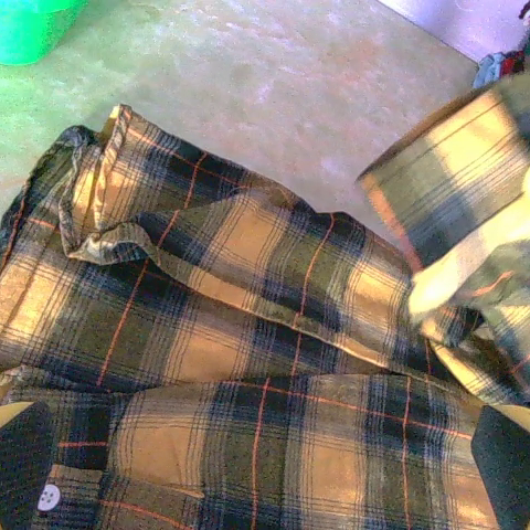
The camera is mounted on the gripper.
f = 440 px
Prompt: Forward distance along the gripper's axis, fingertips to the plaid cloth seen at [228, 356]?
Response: 174 mm more.

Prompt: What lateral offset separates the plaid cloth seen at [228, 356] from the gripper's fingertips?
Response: Approximately 27 mm left.

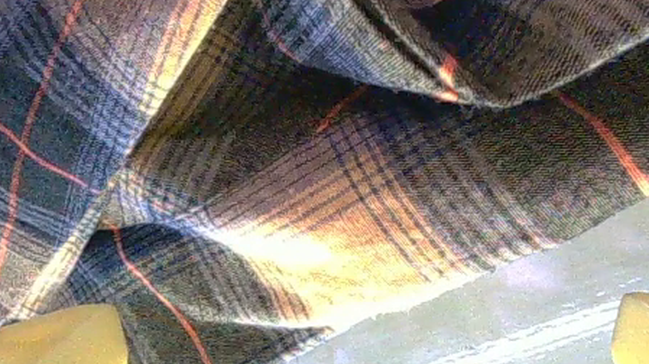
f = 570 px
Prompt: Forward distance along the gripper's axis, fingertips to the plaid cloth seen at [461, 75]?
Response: 31 mm more.

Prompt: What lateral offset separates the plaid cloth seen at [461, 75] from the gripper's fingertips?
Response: Approximately 18 mm right.

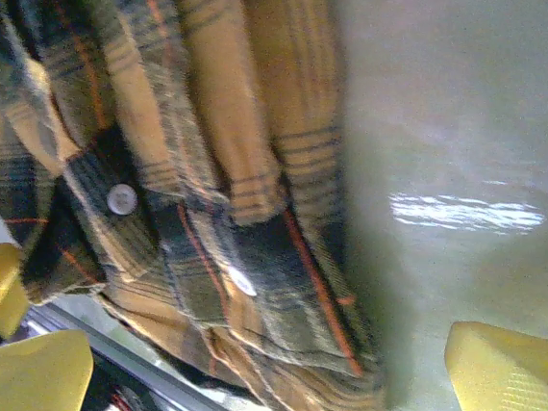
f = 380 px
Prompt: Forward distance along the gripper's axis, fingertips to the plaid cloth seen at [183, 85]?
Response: 32 mm more.

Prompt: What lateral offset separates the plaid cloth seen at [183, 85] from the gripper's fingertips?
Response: Approximately 22 mm left.

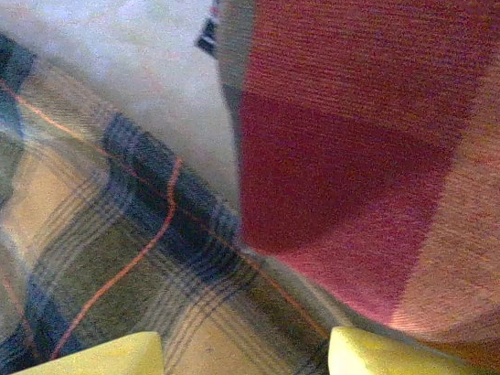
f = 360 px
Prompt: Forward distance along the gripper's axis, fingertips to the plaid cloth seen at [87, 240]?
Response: 89 mm more.

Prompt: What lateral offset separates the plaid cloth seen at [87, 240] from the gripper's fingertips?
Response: Approximately 80 mm left.

